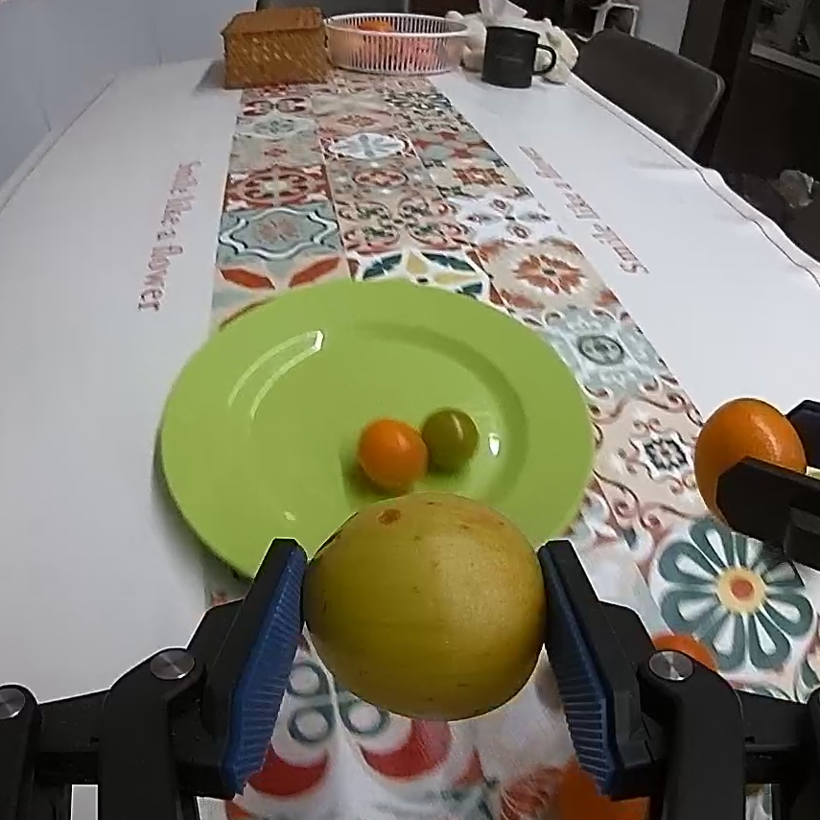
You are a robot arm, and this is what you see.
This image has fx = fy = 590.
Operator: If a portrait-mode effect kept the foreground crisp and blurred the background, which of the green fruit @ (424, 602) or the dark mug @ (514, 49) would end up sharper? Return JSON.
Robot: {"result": "the green fruit"}
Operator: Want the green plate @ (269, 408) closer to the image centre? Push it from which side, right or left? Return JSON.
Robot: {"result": "left"}
